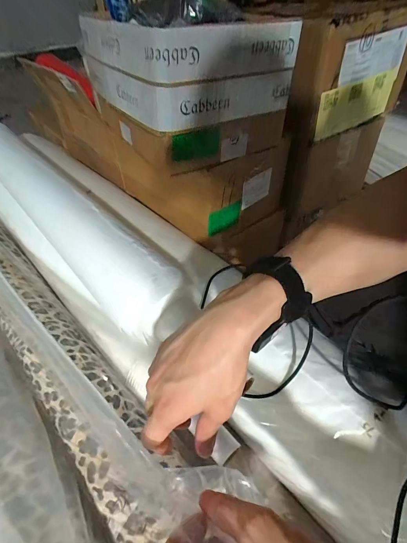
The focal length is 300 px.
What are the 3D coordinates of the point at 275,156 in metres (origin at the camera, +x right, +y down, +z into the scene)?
(0.155, -0.249, 0.646)

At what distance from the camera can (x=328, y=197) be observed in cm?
96.9

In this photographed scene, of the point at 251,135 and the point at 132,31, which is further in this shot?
the point at 251,135

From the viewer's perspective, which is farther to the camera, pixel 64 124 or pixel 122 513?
pixel 64 124

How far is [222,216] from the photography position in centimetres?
62.2

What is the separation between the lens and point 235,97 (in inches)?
18.65

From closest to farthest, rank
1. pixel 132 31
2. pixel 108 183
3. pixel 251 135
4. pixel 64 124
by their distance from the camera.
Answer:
pixel 132 31 < pixel 251 135 < pixel 108 183 < pixel 64 124

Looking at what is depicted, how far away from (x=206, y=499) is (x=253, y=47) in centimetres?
52.3

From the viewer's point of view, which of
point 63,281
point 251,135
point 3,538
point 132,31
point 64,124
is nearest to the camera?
point 3,538

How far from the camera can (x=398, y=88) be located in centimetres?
72.5

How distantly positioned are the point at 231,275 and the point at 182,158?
226 mm

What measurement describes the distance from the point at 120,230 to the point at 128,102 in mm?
206

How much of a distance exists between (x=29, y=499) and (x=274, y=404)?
1.089 ft

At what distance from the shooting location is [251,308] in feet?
0.828

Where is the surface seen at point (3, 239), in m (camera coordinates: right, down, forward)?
(-0.482, -0.077, 0.717)

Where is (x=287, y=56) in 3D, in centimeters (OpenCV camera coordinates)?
(13.9, -35.8, 49.5)

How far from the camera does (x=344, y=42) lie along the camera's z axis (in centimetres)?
53.0

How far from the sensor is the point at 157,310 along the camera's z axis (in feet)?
1.410

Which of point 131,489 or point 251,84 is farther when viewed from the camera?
point 251,84

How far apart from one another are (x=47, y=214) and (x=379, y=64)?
779 millimetres

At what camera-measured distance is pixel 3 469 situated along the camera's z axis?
38.8 centimetres

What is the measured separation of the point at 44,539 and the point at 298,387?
1.160 ft

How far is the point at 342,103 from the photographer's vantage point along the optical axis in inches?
24.46
